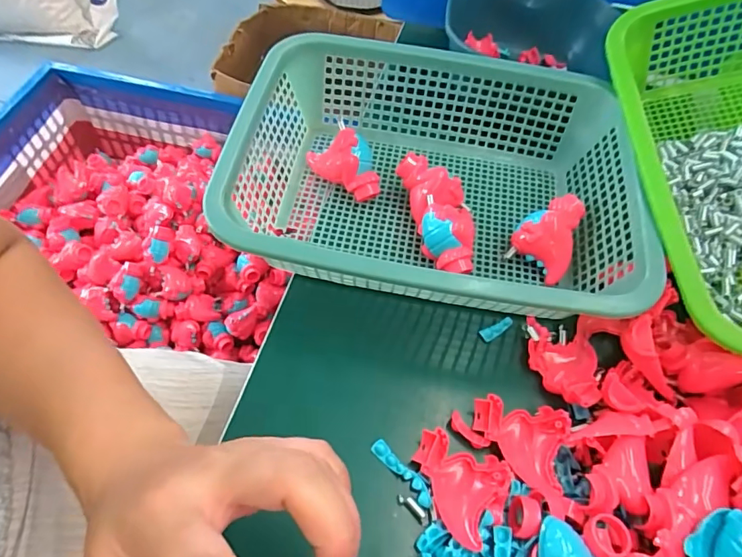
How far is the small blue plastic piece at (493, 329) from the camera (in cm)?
42.5
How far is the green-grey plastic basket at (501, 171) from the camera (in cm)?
45.0
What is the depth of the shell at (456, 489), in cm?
33.7
